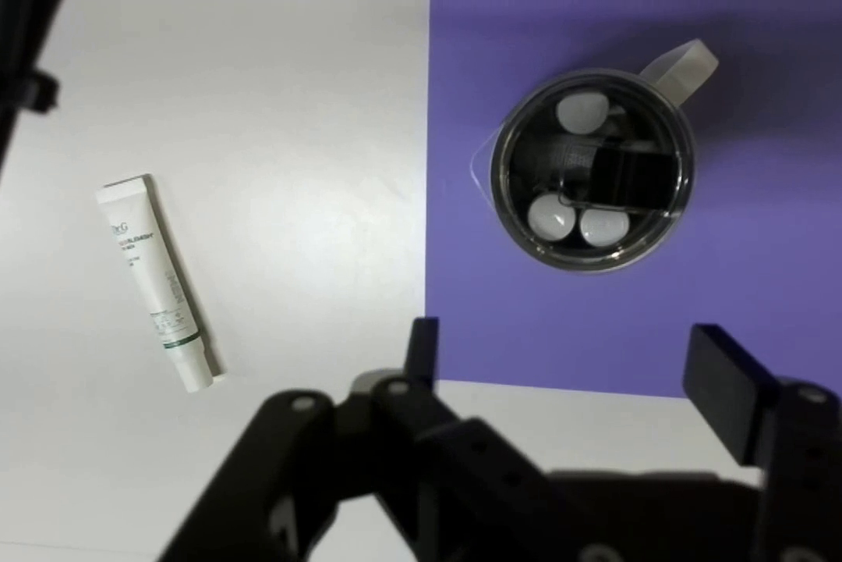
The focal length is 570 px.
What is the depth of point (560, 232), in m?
0.257
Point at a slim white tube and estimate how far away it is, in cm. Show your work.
Location: (124, 197)
Edge pixels: (118, 183), (194, 391)
Size in the image = √((194 − 118)² + (391 − 183)²) = 221 px
Actual size ≈ 14.3 cm
Depth = focal length × actual size / size in the image = 570 × 14.3 / 221 = 36.9 cm
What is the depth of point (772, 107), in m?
0.316
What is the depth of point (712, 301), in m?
0.354
